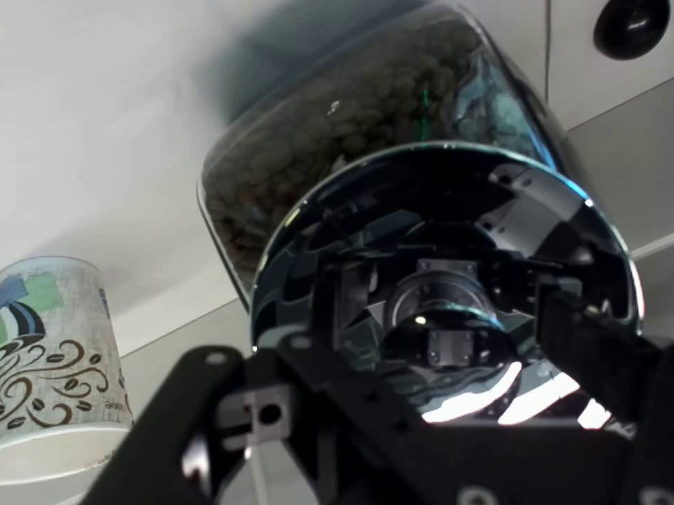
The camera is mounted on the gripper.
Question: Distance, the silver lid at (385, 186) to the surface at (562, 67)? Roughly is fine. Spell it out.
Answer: Eight inches.

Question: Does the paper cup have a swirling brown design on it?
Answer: Yes, the cup has brown swirls printed on its side.

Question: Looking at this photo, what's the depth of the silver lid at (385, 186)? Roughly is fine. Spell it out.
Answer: Six inches.

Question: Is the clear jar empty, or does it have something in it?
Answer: It has something in it

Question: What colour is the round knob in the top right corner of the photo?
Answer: Black

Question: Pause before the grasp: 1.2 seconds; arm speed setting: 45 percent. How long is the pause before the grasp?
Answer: 1.2 seconds

